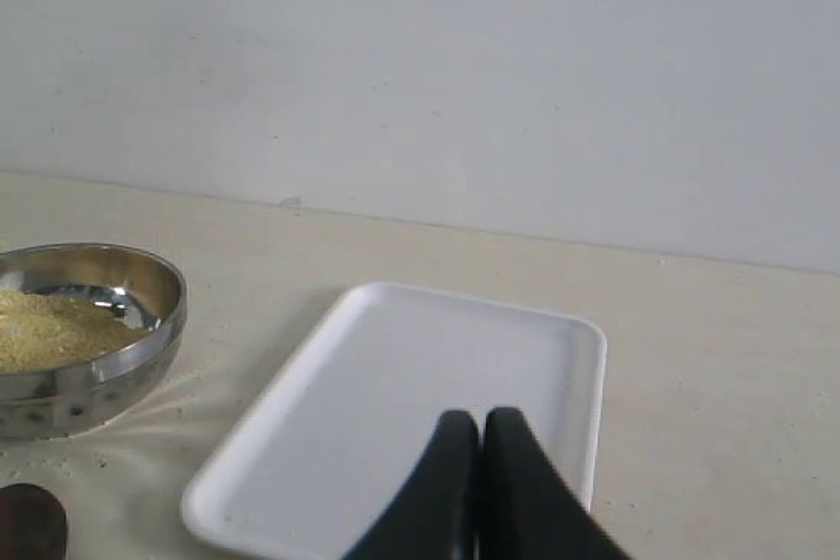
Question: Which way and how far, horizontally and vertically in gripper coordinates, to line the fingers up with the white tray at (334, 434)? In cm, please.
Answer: It's 8.4 cm left and 17.3 cm down in the gripper's frame.

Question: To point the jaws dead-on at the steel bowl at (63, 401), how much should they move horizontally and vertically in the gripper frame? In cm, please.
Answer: You'd move 20.5 cm left and 12.3 cm down.

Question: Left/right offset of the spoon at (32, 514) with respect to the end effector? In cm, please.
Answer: It's 20.7 cm left.

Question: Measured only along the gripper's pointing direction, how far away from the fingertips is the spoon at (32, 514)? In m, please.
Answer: It's 0.190 m.

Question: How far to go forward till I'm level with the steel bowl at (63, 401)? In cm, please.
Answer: Something like 22.7 cm.

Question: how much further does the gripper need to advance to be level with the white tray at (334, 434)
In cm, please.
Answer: Approx. 27.2 cm.

